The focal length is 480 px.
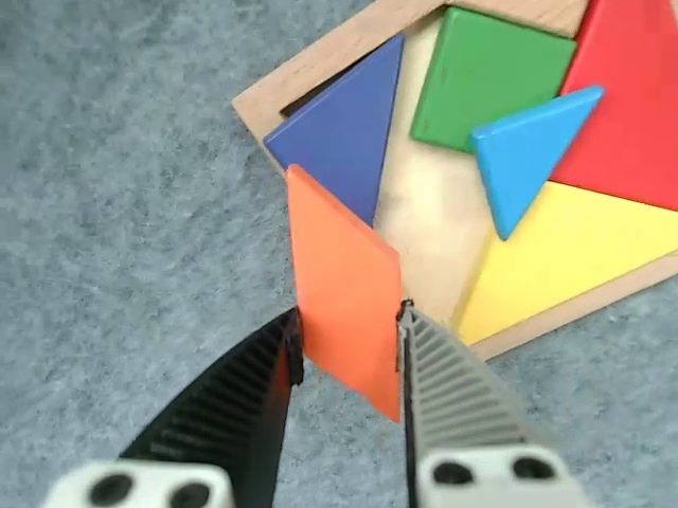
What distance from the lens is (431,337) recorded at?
0.113 m

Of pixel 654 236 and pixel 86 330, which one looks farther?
pixel 86 330

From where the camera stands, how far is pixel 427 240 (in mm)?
159

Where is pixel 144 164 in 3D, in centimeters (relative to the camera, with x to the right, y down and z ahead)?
(-6.1, -2.8, 15.1)

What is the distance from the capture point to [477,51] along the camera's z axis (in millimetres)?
126

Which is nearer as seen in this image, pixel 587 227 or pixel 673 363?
pixel 587 227

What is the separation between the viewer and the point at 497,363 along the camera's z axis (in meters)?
0.184

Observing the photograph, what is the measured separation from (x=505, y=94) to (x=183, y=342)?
0.454 feet

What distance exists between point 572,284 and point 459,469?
10.4cm

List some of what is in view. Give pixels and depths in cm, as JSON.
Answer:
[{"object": "square wooden tray", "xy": [534, 326], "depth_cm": 16.6}, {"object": "light blue triangle", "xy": [524, 148], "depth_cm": 12.9}, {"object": "green square", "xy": [487, 79], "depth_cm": 12.9}, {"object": "table", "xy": [118, 201], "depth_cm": 15.6}, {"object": "big red triangle", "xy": [635, 106], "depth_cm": 13.3}, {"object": "dark blue triangle", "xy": [344, 137], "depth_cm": 13.3}]

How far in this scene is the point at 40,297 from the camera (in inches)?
6.79

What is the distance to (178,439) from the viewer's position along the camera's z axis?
83 mm

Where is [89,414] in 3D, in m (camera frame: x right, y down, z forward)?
(-0.102, 0.066, 0.197)

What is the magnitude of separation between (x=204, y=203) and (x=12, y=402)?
0.123m

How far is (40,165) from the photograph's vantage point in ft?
0.496

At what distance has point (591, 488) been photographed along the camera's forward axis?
0.705ft

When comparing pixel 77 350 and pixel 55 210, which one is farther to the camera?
pixel 77 350

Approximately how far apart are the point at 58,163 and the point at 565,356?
7.45 inches
